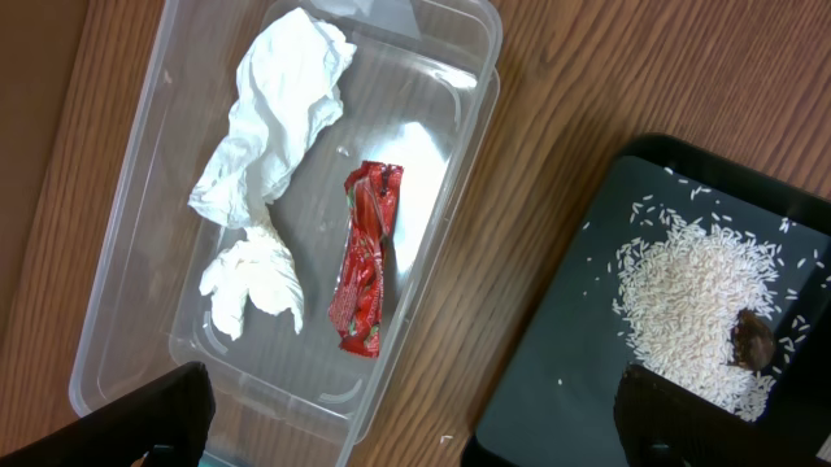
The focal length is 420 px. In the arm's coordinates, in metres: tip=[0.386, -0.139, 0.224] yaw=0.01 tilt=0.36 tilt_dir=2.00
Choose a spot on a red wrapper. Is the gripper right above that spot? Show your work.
Red wrapper: pixel (373, 182)
Going straight down, the gripper lands at: (459, 248)
Offset right in the image ≈ -0.062 m
Offset up in the image ≈ 0.050 m
Image right, in the arm's axes = (cos(yaw), sin(yaw)) = (cos(0.01), sin(0.01)) = (1.000, 0.010)
Image up, in the arm's axes = (-sin(yaw), cos(yaw)) = (-0.010, 1.000)
Move = offset right × image right + offset up × image up = -0.062 × (1.000, 0.010) + 0.050 × (-0.010, 1.000) = (-0.062, 0.049) m
Goal = tip + move = (0.386, -0.139) + (-0.062, 0.049) = (0.324, -0.090) m
Distance to move = √((-0.062)² + 0.049²) = 0.079 m
Lined up (within 0.02 m)? 0.079 ≥ 0.02, so no
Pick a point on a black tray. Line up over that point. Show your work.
Black tray: pixel (547, 426)
Going straight down, the gripper lands at: (459, 248)
Offset right in the image ≈ 0.070 m
Offset up in the image ≈ -0.135 m
Image right, in the arm's axes = (cos(yaw), sin(yaw)) = (cos(0.01), sin(0.01)) = (1.000, 0.010)
Image up, in the arm's axes = (-sin(yaw), cos(yaw)) = (-0.010, 1.000)
Move = offset right × image right + offset up × image up = 0.070 × (1.000, 0.010) + (-0.135) × (-0.010, 1.000) = (0.071, -0.134) m
Goal = tip + move = (0.386, -0.139) + (0.071, -0.134) = (0.457, -0.273) m
Distance to move = √(0.071² + (-0.134)²) = 0.152 m
Already lined up (within 0.02 m)? 0.152 ≥ 0.02, so no
